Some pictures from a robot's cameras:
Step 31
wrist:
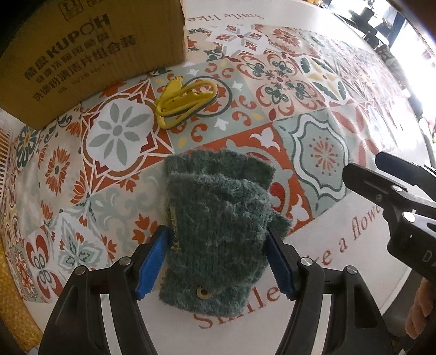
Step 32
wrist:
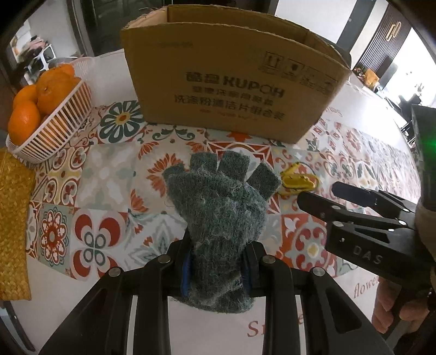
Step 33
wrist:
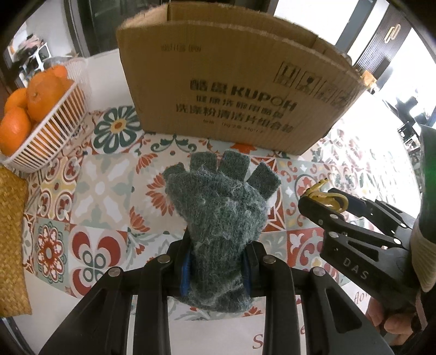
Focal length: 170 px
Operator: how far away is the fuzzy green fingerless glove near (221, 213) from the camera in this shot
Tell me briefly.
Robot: About 90 mm from the camera.
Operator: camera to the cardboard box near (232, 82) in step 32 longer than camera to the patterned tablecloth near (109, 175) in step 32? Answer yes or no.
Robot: No.
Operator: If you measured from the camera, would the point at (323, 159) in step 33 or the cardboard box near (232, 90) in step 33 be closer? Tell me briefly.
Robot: Going with the cardboard box near (232, 90) in step 33.
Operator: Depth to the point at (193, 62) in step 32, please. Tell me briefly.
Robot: That's 127 mm.
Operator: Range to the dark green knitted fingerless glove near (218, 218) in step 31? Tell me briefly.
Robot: 101 mm or so.
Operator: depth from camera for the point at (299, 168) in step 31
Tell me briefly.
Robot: The depth is 142 mm.
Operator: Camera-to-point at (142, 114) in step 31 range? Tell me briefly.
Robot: Close to 139 mm.
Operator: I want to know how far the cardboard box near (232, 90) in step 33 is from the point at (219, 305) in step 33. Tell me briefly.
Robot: 173 mm
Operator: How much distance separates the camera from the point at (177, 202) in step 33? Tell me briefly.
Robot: Maybe 103 mm.
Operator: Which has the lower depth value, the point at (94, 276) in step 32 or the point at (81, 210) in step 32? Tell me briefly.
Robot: That's the point at (94, 276) in step 32.
